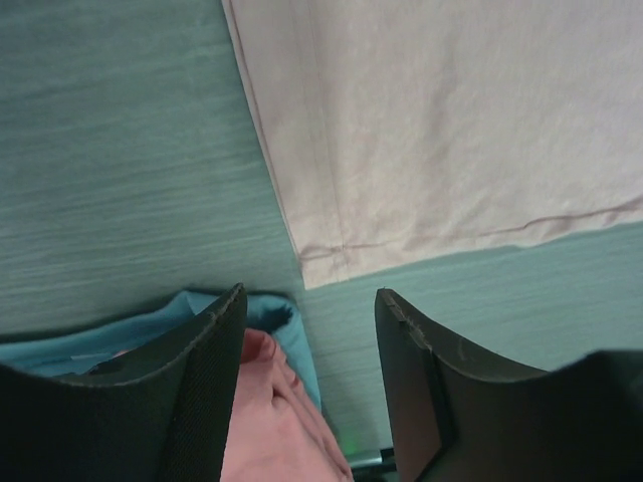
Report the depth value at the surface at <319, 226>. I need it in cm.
Around 20.0 centimetres
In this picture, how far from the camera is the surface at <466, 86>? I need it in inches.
Around 6.5 inches
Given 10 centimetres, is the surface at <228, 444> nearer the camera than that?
No
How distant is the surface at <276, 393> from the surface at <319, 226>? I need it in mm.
Around 89 millimetres
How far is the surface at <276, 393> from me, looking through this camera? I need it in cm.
Around 20.4 centimetres
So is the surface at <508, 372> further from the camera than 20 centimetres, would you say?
No
